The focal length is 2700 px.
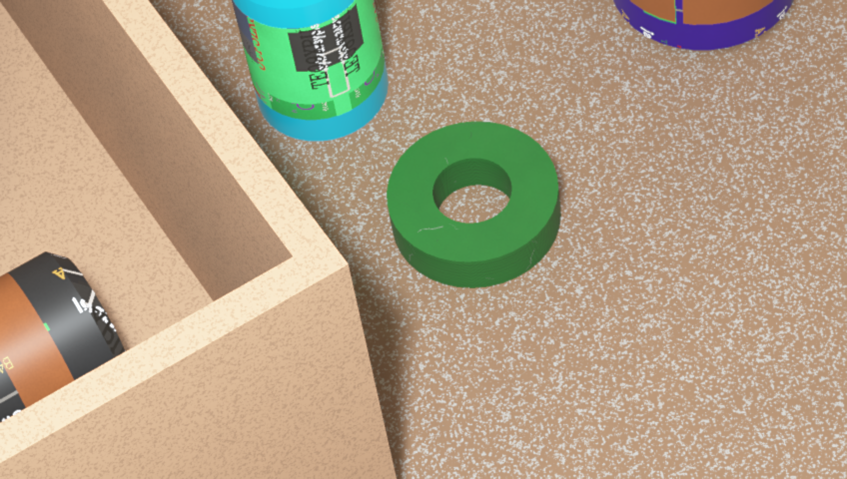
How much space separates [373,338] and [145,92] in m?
0.154

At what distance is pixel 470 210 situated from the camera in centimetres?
110.2

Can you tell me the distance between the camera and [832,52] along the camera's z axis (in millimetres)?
1128

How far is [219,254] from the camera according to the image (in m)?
1.017

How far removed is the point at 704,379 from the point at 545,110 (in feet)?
0.483

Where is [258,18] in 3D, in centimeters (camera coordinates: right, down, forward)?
(-6.5, -8.7, 106.9)

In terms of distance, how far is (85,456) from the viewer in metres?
0.881

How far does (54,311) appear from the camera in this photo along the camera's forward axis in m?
1.018

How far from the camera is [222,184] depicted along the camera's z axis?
93.7 centimetres

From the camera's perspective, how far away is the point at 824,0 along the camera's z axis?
1.144 meters

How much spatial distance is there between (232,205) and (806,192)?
26.7 centimetres

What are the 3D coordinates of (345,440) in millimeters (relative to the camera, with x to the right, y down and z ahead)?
(-28, 72, 964)

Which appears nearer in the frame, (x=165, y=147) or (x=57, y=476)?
(x=57, y=476)

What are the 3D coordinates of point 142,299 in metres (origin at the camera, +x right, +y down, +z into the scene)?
(-0.113, 0.024, 1.090)

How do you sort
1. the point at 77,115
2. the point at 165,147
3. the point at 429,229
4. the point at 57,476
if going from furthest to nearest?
the point at 77,115
the point at 429,229
the point at 165,147
the point at 57,476

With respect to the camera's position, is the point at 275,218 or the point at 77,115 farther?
the point at 77,115

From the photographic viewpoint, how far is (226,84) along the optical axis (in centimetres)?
115.2

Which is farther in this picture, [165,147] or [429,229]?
[429,229]

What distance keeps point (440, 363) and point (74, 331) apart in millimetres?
146

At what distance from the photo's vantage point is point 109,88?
1046mm

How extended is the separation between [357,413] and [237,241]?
0.076m

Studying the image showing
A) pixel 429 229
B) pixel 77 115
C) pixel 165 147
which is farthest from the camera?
pixel 77 115

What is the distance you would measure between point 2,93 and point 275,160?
0.126m
